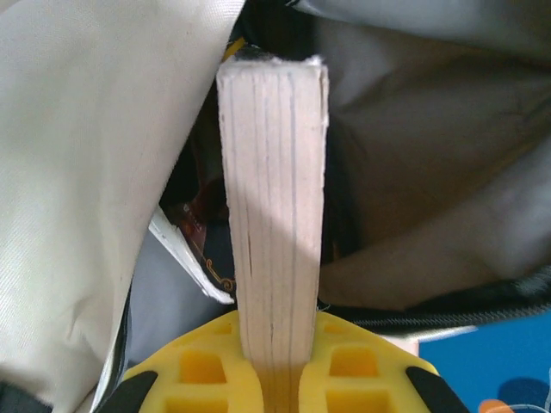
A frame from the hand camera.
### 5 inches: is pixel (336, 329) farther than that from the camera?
No

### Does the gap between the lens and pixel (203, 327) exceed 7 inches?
No

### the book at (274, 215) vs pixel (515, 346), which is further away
Pixel (515, 346)

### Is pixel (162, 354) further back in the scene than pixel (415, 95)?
No

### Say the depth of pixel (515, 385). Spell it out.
Twenty-three inches

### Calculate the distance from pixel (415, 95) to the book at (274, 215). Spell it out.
Five inches

